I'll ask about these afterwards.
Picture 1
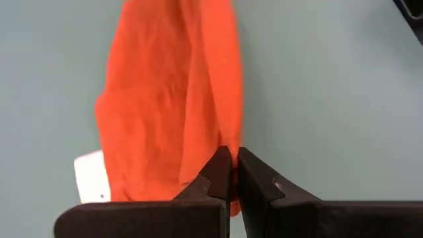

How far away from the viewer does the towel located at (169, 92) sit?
Around 0.197 m.
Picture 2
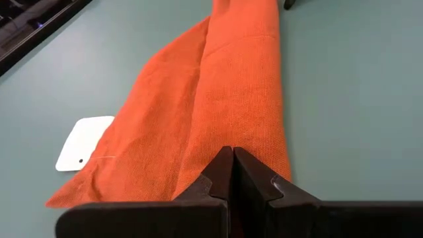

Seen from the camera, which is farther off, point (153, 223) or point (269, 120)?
Point (269, 120), it's more distant.
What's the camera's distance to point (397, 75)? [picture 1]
0.202 m or so.
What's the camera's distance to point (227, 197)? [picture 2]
Close to 0.062 m.
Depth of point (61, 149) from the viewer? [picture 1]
0.224 m or so.
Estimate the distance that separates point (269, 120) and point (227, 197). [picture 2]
About 0.067 m apart.
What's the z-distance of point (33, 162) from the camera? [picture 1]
0.223 m or so.
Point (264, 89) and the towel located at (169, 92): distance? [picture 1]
Straight line: 0.094 m.
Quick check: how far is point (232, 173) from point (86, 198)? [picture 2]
That's roughly 0.105 m.
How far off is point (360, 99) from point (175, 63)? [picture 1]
Close to 0.178 m.
